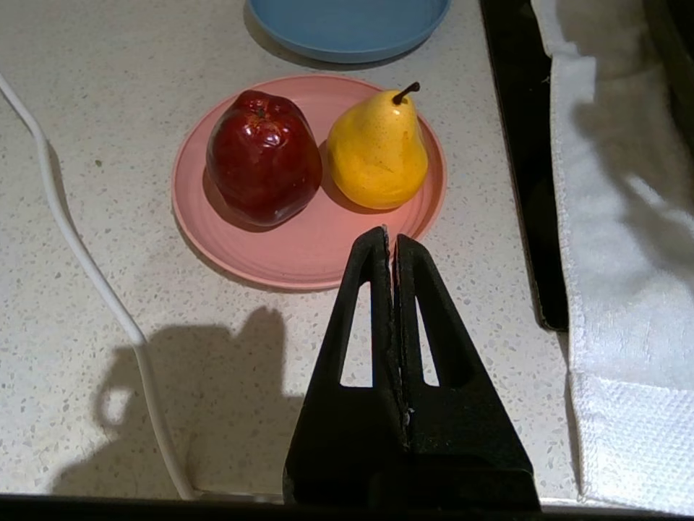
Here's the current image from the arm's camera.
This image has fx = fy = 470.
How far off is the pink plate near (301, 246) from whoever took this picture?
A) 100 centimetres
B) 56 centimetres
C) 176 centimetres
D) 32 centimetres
D
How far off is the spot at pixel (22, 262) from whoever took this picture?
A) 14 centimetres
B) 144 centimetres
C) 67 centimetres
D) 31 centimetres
D
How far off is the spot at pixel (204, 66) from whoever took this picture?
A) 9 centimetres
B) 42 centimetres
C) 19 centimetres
B
